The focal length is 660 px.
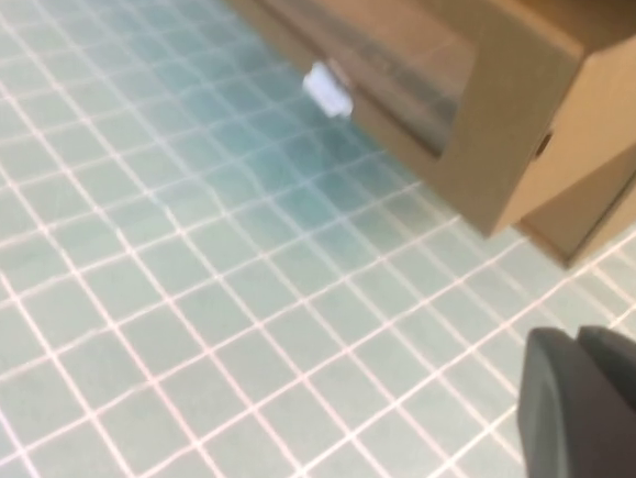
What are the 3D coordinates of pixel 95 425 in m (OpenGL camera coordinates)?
(-0.126, -0.105, -0.375)

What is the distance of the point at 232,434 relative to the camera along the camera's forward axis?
38.8 centimetres

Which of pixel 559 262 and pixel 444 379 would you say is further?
pixel 559 262

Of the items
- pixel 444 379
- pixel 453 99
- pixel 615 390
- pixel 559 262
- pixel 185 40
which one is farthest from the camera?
pixel 185 40

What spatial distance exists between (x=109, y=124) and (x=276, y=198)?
152mm

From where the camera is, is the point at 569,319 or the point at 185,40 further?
the point at 185,40

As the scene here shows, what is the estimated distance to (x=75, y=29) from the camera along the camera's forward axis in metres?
0.627

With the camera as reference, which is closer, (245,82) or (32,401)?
(32,401)

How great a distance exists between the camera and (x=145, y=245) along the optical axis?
471 mm

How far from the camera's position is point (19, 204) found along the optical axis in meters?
0.472

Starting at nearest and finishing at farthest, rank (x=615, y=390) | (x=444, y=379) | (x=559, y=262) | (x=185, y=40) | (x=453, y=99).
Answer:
(x=615, y=390)
(x=453, y=99)
(x=444, y=379)
(x=559, y=262)
(x=185, y=40)

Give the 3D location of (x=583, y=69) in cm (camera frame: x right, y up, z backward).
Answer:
(11.1, 7.1, -28.1)

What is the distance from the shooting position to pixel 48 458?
358 mm

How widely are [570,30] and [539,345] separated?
0.431 metres

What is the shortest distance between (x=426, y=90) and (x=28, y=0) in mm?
455

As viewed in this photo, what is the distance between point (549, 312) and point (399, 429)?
0.556 ft

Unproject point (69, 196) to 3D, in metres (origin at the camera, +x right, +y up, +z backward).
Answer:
(-0.181, 0.031, -0.487)

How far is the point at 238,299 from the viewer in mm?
455

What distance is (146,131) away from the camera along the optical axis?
0.552 m

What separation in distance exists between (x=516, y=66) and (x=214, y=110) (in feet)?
1.119

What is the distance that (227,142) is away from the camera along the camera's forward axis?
56.5 cm

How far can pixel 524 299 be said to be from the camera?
51.2 cm

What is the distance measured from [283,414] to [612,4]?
35.6 centimetres
